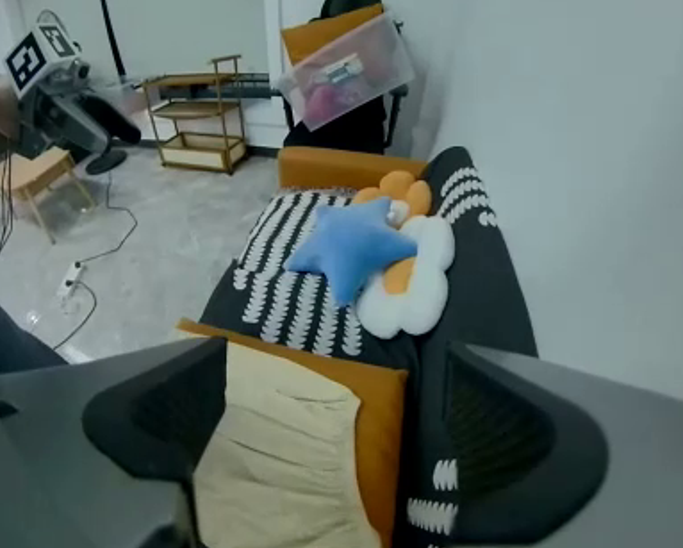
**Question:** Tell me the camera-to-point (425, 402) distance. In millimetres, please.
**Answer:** Its depth is about 549 millimetres.

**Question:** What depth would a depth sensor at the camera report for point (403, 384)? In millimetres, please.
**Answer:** Roughly 586 millimetres.

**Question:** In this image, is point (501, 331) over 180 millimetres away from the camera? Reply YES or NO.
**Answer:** YES

